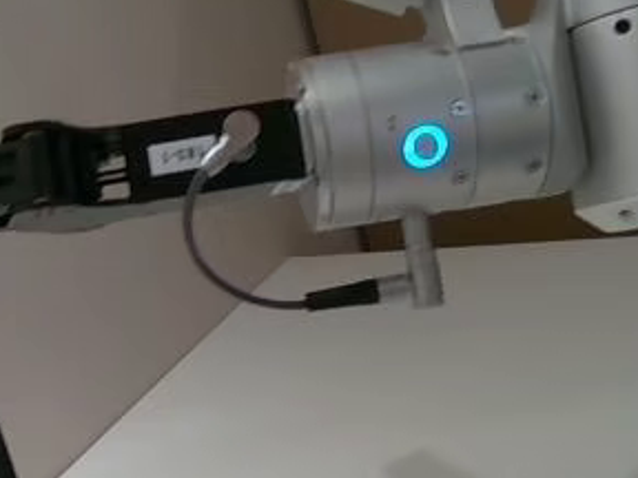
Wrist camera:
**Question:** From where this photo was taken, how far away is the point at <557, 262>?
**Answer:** 76.8cm, roughly.

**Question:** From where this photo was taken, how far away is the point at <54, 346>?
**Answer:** 58.7cm, roughly.

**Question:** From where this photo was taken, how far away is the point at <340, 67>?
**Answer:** 28.1cm, roughly.

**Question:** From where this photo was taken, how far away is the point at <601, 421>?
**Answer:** 53.9cm, roughly.

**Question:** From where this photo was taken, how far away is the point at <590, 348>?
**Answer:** 62.0cm, roughly.

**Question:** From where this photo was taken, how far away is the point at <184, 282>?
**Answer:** 72.2cm, roughly.

